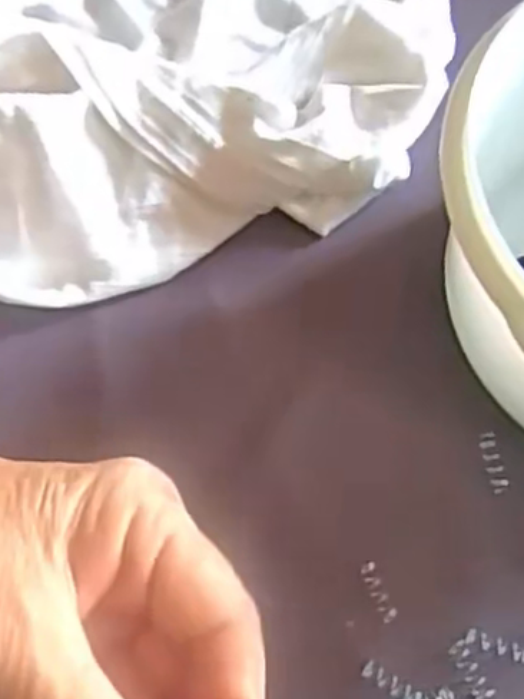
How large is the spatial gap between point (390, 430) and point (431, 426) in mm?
13

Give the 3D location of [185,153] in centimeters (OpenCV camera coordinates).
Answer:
(-2.5, -6.5, 31.4)

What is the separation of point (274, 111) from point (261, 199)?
0.030 metres

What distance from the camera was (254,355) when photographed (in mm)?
301

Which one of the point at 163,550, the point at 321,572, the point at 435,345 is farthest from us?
the point at 435,345

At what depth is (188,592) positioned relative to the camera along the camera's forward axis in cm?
21.0

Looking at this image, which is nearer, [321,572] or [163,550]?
[163,550]

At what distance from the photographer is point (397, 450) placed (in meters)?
0.282

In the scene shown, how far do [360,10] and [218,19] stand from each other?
0.165 ft

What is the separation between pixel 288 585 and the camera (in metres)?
0.264

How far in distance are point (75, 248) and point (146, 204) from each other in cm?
2.8

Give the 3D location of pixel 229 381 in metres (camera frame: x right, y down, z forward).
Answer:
(-0.010, 0.011, 0.296)

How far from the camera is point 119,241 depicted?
0.314 m

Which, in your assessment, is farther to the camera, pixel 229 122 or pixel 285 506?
pixel 229 122

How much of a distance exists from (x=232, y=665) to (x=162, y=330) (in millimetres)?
133

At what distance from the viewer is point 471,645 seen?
25.6cm

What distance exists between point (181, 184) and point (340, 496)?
12.0 cm

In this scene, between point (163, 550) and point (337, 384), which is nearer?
point (163, 550)

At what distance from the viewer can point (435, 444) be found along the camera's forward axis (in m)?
0.283

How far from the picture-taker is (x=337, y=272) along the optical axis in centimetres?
31.7

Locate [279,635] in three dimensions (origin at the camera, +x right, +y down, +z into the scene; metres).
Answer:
(0.005, 0.083, 0.258)

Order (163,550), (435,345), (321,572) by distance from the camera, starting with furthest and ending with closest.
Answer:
(435,345) → (321,572) → (163,550)

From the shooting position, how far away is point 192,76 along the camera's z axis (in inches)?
12.48
